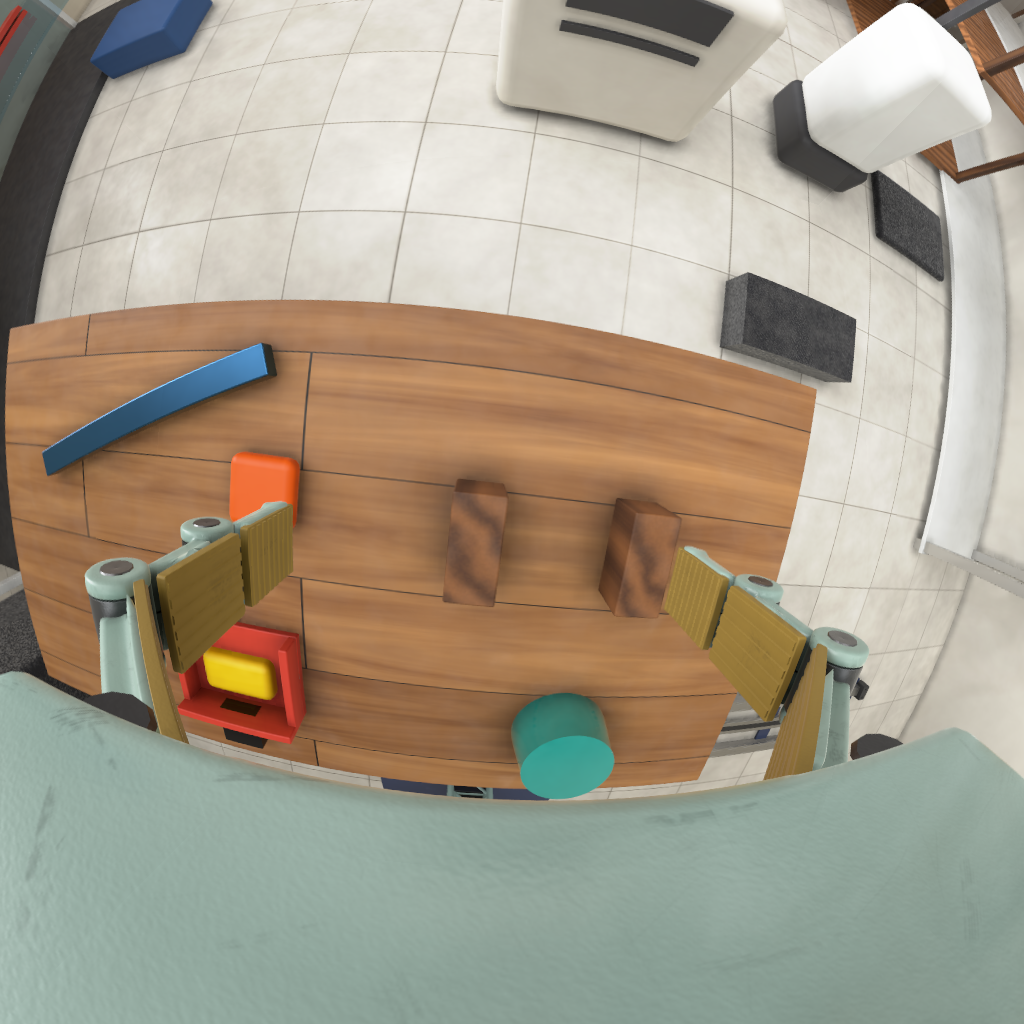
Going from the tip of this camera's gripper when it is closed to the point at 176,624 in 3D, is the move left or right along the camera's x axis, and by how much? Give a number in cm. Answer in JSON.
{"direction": "left", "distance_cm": 8.4}

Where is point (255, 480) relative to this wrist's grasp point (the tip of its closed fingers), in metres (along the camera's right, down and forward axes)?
(-0.222, -0.050, 0.169)

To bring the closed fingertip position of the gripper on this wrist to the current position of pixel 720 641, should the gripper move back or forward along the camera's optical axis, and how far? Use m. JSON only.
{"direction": "back", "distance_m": 0.042}

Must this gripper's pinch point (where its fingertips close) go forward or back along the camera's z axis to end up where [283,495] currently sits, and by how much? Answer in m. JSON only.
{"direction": "forward", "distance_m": 0.175}

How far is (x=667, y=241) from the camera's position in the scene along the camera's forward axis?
3.390 feet

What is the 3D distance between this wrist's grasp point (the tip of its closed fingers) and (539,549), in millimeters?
235

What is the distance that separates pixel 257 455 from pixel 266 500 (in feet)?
0.140

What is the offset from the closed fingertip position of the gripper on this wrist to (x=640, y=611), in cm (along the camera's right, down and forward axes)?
(12.6, 6.7, 18.9)

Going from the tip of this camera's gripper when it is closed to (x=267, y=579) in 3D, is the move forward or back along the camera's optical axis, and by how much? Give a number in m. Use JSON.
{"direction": "back", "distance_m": 0.035}

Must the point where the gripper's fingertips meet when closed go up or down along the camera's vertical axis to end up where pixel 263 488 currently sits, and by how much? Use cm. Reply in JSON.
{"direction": "up", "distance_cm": 4.3}

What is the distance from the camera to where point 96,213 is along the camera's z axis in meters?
0.828

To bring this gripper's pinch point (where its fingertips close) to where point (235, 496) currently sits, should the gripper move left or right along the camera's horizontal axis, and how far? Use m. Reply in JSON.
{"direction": "left", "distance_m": 0.246}

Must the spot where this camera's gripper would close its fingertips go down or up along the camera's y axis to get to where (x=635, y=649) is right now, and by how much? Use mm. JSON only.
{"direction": "down", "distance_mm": 128}

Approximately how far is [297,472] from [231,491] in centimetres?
7.0

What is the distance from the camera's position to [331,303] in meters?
0.360

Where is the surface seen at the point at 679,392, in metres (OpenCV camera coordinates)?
(0.160, -0.114, 0.403)

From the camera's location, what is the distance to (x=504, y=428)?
1.314 feet

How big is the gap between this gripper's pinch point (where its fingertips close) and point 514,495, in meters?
0.221

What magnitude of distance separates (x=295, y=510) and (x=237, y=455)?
0.077 m

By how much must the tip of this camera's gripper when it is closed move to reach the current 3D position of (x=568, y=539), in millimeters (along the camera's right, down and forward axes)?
(66, 5, 231)
